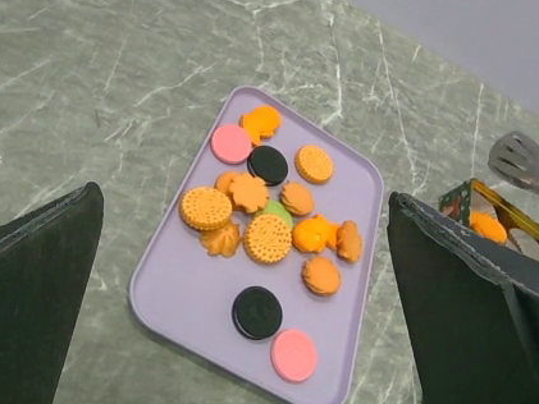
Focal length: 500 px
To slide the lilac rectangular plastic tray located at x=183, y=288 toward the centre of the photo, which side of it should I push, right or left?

Left

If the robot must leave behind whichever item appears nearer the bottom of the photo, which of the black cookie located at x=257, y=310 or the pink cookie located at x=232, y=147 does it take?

The pink cookie

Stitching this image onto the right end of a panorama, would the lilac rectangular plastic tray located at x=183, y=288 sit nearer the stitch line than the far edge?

Yes

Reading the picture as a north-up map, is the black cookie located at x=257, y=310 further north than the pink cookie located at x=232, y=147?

No

